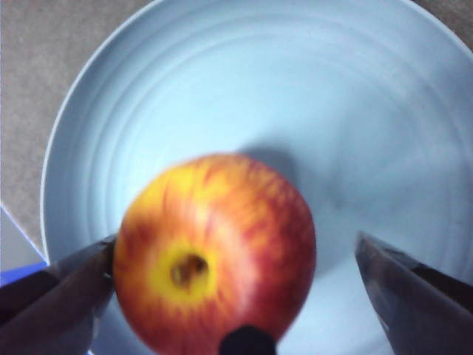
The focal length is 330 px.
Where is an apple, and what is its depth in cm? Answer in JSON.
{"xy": [214, 258], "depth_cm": 9.6}
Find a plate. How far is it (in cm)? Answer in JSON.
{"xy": [349, 94], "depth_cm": 14.7}
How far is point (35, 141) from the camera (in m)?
0.178
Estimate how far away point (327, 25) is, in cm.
14.2
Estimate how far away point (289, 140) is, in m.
0.153
